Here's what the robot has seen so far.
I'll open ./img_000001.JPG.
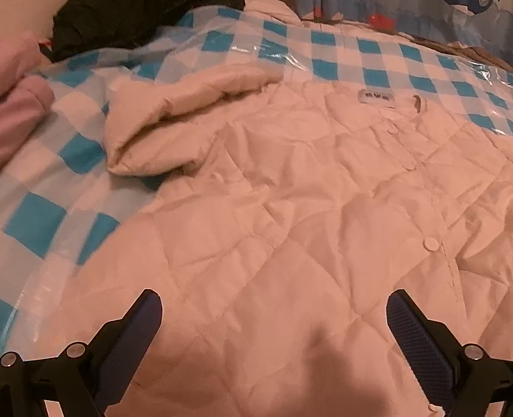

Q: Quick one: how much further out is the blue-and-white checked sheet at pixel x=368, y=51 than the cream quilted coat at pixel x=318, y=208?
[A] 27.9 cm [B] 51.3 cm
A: [A] 27.9 cm
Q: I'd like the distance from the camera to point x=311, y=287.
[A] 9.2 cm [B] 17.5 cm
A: [B] 17.5 cm
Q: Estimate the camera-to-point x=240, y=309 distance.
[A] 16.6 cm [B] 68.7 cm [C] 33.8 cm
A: [A] 16.6 cm
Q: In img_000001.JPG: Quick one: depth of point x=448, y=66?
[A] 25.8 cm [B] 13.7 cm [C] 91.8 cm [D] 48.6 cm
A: [D] 48.6 cm
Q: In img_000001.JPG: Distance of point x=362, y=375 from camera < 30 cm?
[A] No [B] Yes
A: [B] Yes
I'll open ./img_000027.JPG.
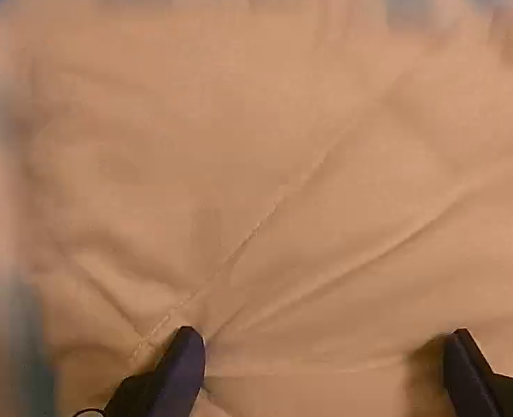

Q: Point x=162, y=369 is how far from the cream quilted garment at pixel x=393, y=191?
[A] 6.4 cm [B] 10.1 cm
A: [B] 10.1 cm
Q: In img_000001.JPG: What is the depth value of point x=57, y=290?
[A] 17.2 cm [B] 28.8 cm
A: [A] 17.2 cm
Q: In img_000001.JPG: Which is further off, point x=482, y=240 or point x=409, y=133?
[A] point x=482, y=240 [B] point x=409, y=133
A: [B] point x=409, y=133
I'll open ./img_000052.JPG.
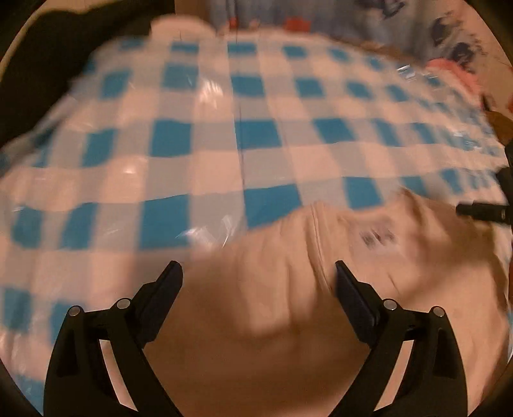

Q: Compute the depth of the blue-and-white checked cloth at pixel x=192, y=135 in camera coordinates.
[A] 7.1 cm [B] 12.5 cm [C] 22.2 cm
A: [C] 22.2 cm
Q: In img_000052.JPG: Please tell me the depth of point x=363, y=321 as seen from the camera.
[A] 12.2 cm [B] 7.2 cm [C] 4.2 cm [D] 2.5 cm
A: [B] 7.2 cm
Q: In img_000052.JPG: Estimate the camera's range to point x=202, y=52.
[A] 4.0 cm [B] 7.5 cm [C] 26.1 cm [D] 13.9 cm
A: [C] 26.1 cm
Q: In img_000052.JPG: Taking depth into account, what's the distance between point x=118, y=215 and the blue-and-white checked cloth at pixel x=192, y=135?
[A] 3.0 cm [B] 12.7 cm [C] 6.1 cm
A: [B] 12.7 cm
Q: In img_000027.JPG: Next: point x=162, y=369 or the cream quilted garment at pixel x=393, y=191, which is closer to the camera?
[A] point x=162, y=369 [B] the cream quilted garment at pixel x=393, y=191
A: [A] point x=162, y=369
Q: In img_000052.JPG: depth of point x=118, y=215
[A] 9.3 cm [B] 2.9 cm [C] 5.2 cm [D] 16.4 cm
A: [D] 16.4 cm
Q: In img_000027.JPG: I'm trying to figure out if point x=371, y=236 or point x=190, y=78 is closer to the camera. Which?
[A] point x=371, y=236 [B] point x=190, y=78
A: [A] point x=371, y=236
